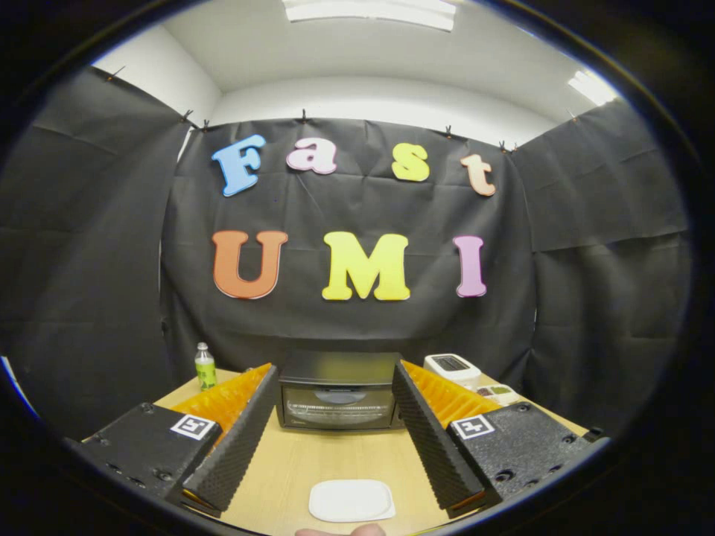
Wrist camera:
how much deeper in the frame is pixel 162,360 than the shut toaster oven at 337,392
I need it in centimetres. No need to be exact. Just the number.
21
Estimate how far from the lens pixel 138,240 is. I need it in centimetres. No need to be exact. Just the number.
61
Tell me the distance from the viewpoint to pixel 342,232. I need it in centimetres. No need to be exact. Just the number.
95
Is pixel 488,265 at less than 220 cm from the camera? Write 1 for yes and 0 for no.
1
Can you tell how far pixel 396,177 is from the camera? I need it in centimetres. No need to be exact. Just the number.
104
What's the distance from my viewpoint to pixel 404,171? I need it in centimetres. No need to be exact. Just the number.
105
